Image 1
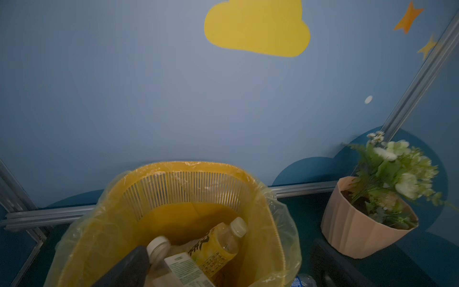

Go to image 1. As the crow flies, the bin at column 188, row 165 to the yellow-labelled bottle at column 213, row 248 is 0.145 m.
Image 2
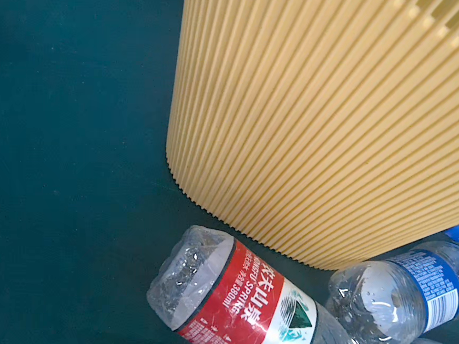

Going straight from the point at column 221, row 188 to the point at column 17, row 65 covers 0.187 m.
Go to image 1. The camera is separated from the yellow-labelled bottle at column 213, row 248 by 0.288 m.
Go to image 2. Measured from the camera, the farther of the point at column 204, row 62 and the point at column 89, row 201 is the point at column 89, row 201.
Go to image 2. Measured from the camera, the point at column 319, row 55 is 0.137 m away.
